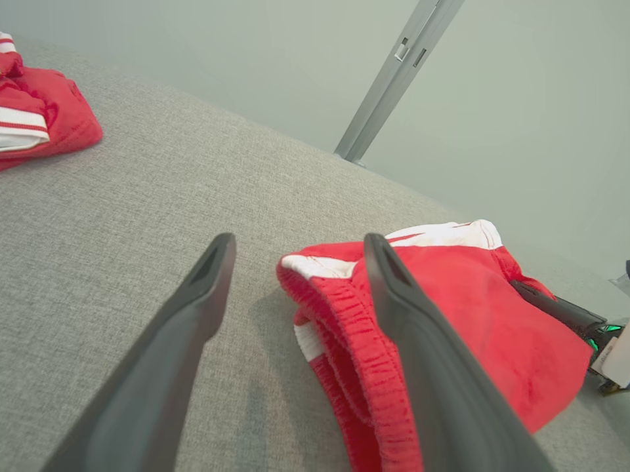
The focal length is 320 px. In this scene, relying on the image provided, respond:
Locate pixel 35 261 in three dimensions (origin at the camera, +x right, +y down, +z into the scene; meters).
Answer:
(-0.137, 0.013, 0.144)

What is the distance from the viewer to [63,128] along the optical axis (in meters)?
0.183

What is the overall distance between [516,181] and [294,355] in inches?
33.03

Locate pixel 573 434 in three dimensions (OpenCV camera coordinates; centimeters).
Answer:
(18.5, 14.2, 23.7)

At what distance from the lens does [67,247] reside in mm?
156

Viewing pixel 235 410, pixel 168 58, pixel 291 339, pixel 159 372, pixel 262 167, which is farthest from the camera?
pixel 168 58

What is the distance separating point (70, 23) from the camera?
53.1 centimetres

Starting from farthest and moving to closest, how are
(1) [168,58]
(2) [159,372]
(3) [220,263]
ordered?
(1) [168,58] > (3) [220,263] > (2) [159,372]

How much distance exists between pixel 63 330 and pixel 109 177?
10.8cm

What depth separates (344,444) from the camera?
0.159 m

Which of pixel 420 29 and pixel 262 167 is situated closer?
pixel 262 167

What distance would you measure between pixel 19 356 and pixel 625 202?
3.987 feet

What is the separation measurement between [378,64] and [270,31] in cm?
21.6

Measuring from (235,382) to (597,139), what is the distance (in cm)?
96.0

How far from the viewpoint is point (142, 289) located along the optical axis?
0.161 meters

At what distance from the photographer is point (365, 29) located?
580 mm

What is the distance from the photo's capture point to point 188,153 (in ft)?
0.841

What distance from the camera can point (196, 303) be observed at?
0.075m

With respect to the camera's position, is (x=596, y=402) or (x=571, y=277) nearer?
(x=596, y=402)

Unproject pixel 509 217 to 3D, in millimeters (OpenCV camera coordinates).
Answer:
(517, -51, 885)

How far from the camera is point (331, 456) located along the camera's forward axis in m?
0.153

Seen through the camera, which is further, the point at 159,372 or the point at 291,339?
the point at 291,339

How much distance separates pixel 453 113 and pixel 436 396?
2.474 ft
